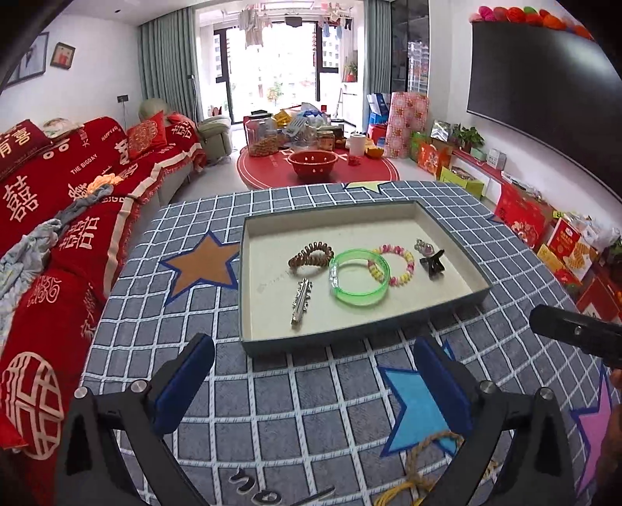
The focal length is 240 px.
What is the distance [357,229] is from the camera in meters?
0.369

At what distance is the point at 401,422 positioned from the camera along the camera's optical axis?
0.166 meters

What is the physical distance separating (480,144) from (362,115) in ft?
5.808

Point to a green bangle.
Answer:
[360,277]

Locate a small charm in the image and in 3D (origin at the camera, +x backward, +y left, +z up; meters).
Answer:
[422, 246], at (-0.324, -0.158, 0.029)

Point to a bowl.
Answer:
[313, 162]

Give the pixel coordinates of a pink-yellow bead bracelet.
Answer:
(393,265)

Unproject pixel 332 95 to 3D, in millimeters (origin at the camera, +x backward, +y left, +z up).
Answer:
(-3826, -376, 3352)

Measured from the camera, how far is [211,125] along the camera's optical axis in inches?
76.42

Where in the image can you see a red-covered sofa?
[58,202]

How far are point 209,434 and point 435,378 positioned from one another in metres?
0.190

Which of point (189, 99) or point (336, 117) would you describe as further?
point (336, 117)

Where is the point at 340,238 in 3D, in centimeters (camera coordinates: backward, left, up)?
(-35.4, -4.0, 4.2)

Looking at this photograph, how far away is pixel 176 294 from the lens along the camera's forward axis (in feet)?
0.914

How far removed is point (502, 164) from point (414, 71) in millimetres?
1495

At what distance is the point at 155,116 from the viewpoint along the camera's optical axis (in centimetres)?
144.2

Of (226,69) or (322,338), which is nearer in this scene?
(322,338)

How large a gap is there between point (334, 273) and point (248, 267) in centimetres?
11.5

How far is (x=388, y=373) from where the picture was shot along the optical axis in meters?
0.204

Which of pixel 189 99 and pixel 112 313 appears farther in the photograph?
pixel 189 99

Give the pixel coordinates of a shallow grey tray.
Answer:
(249,280)

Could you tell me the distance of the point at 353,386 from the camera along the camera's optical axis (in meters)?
0.196

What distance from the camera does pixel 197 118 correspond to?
248.0 cm
